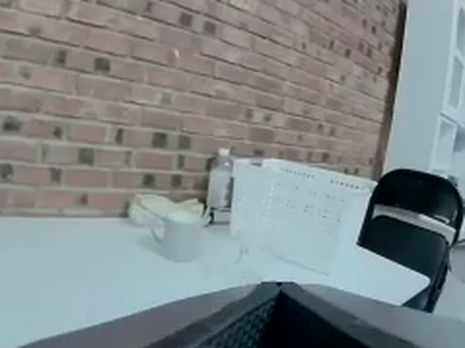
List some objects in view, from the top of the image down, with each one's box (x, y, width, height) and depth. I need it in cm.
clear plastic bottle: [206, 148, 27, 76], 87.2 cm
black folding chair: [358, 169, 107, 142], 129.4 cm
white mug: [152, 212, 52, 50], 58.3 cm

